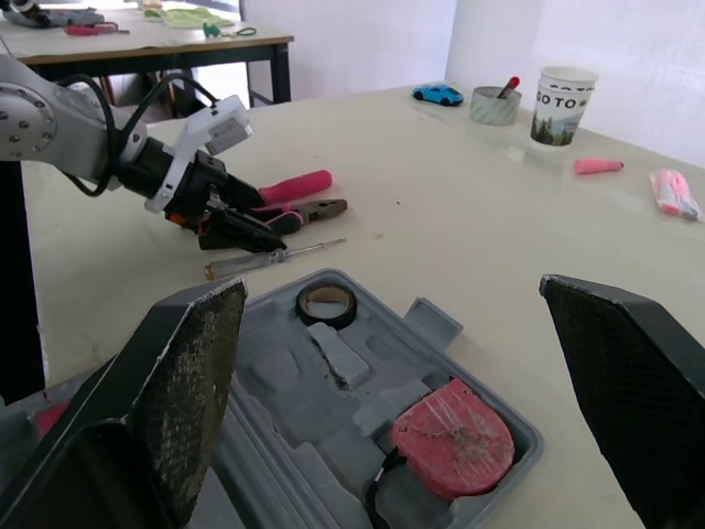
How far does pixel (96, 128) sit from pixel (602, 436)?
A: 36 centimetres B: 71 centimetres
A: 36 centimetres
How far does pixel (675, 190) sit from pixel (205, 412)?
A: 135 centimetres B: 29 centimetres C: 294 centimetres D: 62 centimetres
D: 62 centimetres
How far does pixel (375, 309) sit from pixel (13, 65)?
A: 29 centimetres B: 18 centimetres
A: 29 centimetres
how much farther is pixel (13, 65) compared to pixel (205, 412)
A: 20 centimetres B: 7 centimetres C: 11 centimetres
A: 20 centimetres
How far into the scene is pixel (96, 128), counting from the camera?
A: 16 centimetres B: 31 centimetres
B: 31 centimetres
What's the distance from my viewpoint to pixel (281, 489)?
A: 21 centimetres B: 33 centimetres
A: 21 centimetres
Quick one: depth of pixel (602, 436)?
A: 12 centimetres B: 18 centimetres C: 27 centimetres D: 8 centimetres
D: 8 centimetres
